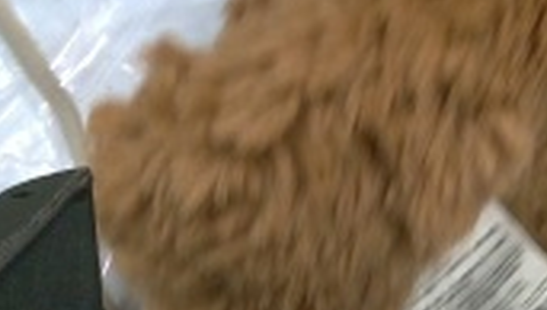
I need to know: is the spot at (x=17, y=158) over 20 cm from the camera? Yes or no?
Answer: Yes
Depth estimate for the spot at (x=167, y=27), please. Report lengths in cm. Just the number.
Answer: 38.4
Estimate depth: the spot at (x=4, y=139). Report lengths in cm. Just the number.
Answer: 33.5
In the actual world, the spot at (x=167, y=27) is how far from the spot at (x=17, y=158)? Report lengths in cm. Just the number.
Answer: 10.9
